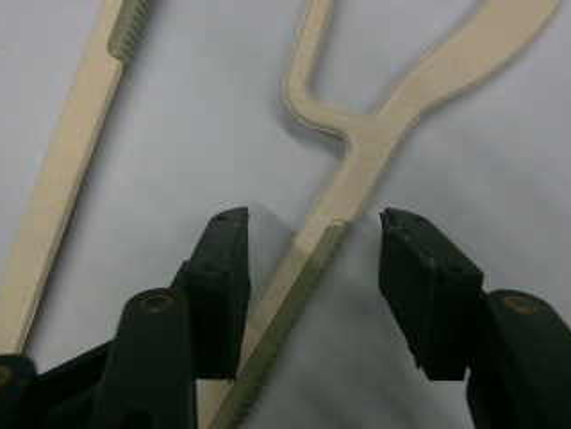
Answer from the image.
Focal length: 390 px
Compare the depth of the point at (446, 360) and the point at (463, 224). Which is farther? The point at (463, 224).
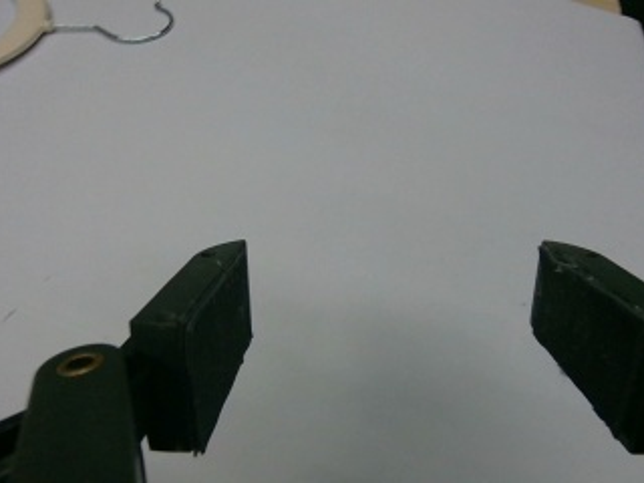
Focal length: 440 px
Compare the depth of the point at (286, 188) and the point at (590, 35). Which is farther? The point at (590, 35).
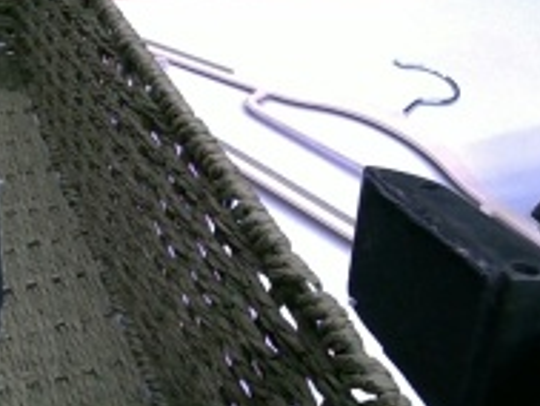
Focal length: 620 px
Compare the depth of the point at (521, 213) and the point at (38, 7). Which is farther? The point at (521, 213).
